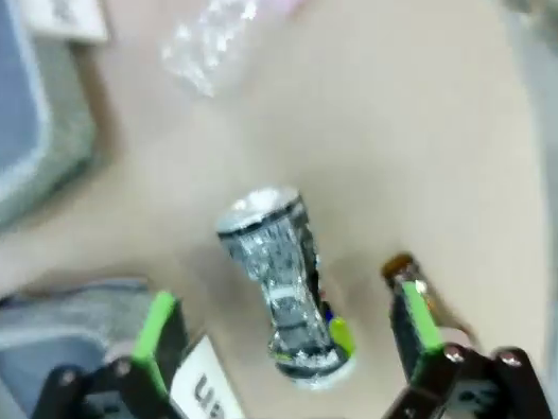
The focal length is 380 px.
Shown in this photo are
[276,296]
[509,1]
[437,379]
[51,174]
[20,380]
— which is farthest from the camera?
[509,1]

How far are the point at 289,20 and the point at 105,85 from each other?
13.8cm

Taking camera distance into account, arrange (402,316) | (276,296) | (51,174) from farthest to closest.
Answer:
1. (276,296)
2. (51,174)
3. (402,316)

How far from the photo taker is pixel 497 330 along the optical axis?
1.024ft

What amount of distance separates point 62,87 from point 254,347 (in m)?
0.231

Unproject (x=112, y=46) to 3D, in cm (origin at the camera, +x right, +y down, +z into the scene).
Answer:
(-11.8, -11.6, 24.2)

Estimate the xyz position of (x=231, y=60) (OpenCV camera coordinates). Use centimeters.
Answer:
(-3.2, -10.2, 25.2)

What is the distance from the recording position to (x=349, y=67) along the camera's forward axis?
0.850 feet

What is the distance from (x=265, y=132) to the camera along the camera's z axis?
26.3cm

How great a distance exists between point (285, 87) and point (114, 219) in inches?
6.08

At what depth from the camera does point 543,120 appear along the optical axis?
1.202m

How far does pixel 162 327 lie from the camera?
11.7cm

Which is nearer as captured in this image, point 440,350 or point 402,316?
point 440,350

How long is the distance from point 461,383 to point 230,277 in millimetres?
209

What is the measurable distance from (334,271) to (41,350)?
25.3 cm

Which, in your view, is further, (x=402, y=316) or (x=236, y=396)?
(x=236, y=396)

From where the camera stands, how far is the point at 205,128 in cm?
25.9

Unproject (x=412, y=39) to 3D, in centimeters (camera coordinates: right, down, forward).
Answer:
(9.9, -12.6, 25.8)

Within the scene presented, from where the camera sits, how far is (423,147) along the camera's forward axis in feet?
0.900

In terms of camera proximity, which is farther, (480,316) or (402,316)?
(480,316)

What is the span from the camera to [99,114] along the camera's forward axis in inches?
9.87

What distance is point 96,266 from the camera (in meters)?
0.270
